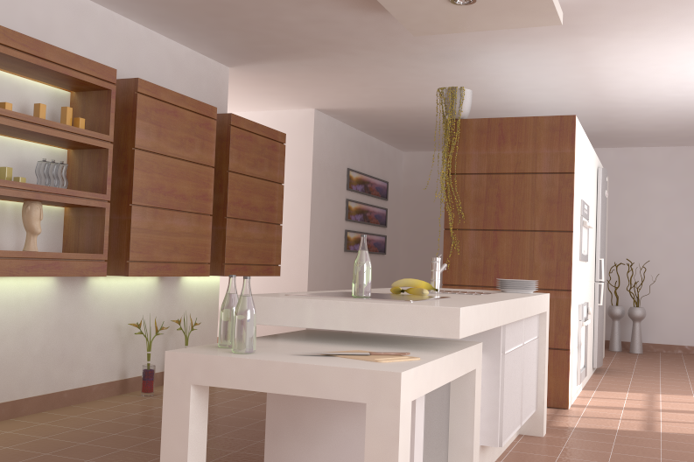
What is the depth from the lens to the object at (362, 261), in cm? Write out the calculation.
Opposite edges: (363, 234), (360, 297)
True size across the view ≈ 23.3 cm
Size in pixels = sqrt((363 - 360)^2 + (297 - 234)^2) = 63 px
Focal length ≈ 780 px
Depth = focal length * true size / size in pixels = 780 * 23.3 / 63 = 288.5 cm
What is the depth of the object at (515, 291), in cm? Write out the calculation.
Opposite edges: (498, 290), (537, 290)
True size across the view ≈ 22.0 cm
Size in pixels = 537 - 498 = 39 px
Depth = focal length * true size / size in pixels = 780 * 22.0 / 39 = 440.0 cm
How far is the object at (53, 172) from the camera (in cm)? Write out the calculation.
Opposite edges: (53, 160), (54, 186)
True size across the view ≈ 14.4 cm
Size in pixels = sqrt((54 - 53)^2 + (186 - 160)^2) = 26 px
Depth = focal length * true size / size in pixels = 780 * 14.4 / 26 = 432.0 cm
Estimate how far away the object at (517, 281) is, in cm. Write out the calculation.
Opposite edges: (496, 281), (538, 282)
True size across the view ≈ 23.6 cm
Size in pixels = sqrt((538 - 496)^2 + (282 - 281)^2) = 42 px
Depth = focal length * true size / size in pixels = 780 * 23.6 / 42 = 438.3 cm
